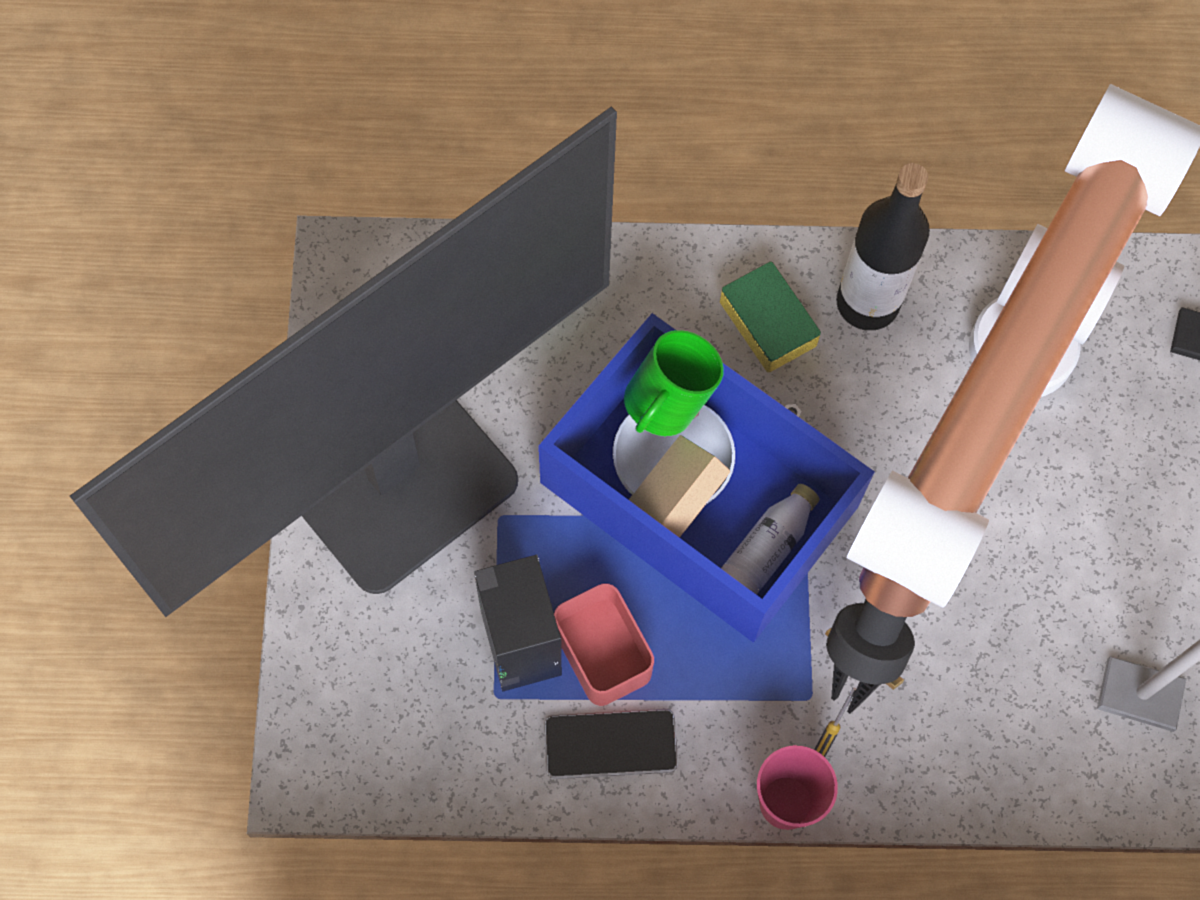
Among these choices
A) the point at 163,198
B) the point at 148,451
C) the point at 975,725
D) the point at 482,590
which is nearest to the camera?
the point at 148,451

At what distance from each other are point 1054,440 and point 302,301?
2.911ft

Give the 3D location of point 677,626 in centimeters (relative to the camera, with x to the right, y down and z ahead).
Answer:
(8.5, 19.4, 199.6)

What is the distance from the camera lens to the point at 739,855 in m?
2.56

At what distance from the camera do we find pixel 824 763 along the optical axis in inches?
72.77

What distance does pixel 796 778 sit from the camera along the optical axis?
193.1 cm

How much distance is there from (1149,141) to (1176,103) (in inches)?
53.83

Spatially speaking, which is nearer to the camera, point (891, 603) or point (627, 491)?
point (891, 603)

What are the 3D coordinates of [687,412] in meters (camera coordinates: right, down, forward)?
(0.093, -0.040, 1.925)

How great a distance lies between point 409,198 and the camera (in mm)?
2911

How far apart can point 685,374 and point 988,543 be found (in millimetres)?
394

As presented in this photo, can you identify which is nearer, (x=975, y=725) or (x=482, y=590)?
(x=482, y=590)

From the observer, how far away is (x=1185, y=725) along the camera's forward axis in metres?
1.97

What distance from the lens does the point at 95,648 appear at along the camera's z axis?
104.14 inches

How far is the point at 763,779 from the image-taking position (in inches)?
73.97

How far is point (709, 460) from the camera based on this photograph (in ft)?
6.33

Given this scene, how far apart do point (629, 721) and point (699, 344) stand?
41.2 centimetres
